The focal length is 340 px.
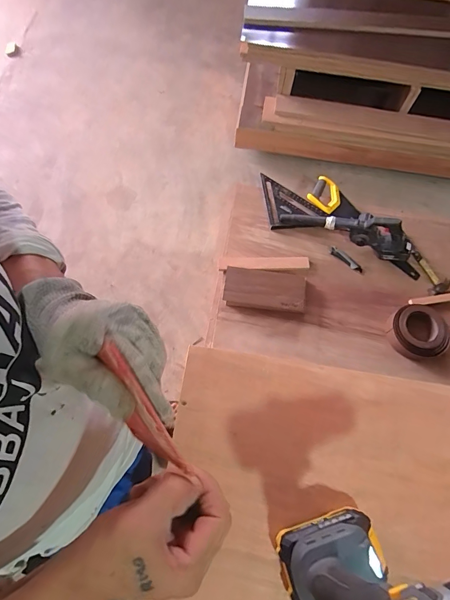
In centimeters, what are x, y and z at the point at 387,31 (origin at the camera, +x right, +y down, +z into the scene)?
(63.8, -105.7, 135.8)

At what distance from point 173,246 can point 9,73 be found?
1333mm

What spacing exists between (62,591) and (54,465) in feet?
0.314

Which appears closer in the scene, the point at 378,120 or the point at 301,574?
the point at 301,574

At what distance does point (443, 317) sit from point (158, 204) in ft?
4.189

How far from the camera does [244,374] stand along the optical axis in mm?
484

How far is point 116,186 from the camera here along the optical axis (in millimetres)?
1643

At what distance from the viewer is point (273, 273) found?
50.83 inches

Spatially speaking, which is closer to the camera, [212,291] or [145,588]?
[145,588]

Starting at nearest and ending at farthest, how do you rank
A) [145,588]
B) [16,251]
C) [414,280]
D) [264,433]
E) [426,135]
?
1. [145,588]
2. [16,251]
3. [264,433]
4. [414,280]
5. [426,135]

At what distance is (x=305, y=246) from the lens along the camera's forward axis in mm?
1363

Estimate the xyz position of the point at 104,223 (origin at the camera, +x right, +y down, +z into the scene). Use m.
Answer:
(-0.577, -0.366, 1.622)

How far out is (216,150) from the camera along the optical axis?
1.599m

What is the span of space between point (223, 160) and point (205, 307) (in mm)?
690

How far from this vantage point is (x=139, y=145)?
1.682 meters

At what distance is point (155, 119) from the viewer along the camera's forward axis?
1.763 metres

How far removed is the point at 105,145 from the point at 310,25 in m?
1.041

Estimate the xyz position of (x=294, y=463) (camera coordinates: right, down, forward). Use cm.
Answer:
(9.1, 21.4, 44.6)

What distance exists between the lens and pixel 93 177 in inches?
65.09

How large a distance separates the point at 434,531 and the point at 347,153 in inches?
58.80

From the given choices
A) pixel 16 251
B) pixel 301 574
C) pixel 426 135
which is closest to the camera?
pixel 16 251

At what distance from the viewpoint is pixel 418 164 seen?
1552mm

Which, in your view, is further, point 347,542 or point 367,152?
point 367,152
